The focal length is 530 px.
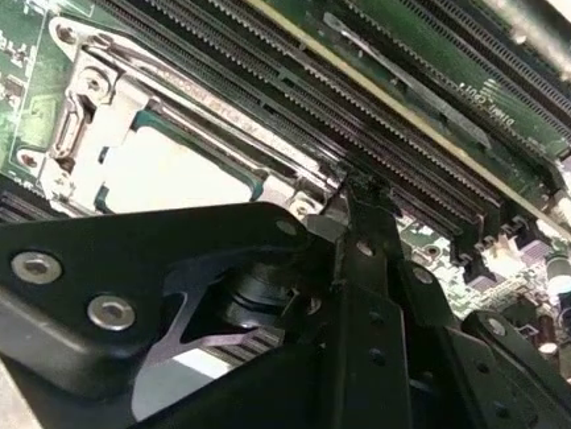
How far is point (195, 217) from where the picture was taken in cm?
10.2

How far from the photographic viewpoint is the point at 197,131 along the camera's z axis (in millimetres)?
155

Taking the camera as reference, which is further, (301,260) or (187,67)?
(187,67)

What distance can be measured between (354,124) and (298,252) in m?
0.048

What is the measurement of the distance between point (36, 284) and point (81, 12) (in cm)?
9.8

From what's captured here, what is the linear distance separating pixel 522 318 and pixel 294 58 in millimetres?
117

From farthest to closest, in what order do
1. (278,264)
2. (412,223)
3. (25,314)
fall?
(412,223) → (278,264) → (25,314)

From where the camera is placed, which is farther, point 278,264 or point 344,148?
point 344,148

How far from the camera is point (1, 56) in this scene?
0.159 metres

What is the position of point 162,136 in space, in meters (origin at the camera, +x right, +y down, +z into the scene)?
(-0.035, -0.022, 0.155)

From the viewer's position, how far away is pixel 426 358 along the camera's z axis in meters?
0.096

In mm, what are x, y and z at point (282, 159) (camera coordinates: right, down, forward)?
(-1, -16, 157)

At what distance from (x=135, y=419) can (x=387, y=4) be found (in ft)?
0.333

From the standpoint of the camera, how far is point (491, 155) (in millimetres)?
140

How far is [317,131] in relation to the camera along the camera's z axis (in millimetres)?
147

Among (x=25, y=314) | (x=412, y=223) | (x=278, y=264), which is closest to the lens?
(x=25, y=314)

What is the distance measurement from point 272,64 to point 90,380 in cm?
9.4

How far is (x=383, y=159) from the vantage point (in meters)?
0.147

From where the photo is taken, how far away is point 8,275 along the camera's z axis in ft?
0.230

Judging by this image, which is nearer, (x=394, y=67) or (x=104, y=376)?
(x=104, y=376)

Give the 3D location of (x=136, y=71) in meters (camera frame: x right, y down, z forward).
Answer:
(-0.040, -0.039, 0.147)

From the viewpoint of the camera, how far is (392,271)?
120mm

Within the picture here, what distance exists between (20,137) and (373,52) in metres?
0.122
